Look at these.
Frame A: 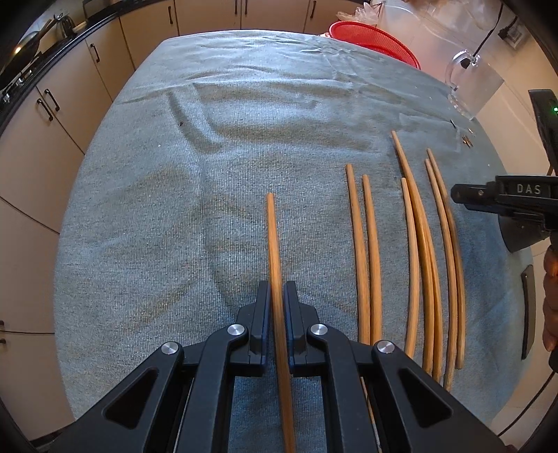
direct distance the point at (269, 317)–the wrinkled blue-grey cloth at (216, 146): 13.5 cm
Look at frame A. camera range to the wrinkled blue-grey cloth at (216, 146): 15.9 cm
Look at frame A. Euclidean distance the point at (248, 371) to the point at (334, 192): 13.2 cm
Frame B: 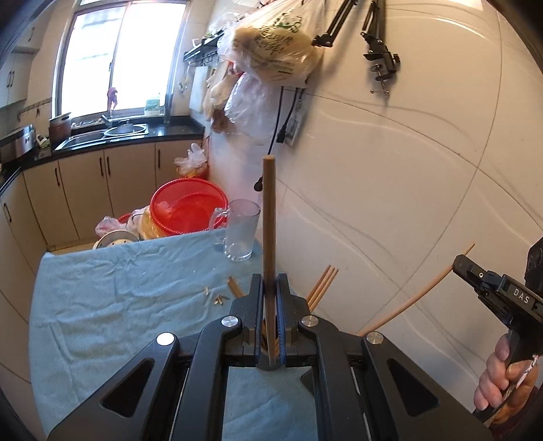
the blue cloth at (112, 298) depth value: 35.4 cm
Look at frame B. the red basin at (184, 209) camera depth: 94.0 cm
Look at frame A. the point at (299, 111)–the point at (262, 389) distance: 22.8 cm
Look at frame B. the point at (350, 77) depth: 37.7 cm
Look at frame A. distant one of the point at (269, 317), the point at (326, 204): the point at (326, 204)
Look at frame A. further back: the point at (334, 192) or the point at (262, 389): the point at (334, 192)
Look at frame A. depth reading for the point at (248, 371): 6.7 cm
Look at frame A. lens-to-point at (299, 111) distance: 18.2 cm
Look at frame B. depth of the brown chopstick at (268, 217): 10.0 cm
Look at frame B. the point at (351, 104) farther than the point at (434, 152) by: 12.6 cm
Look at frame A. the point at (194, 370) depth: 6.3 cm
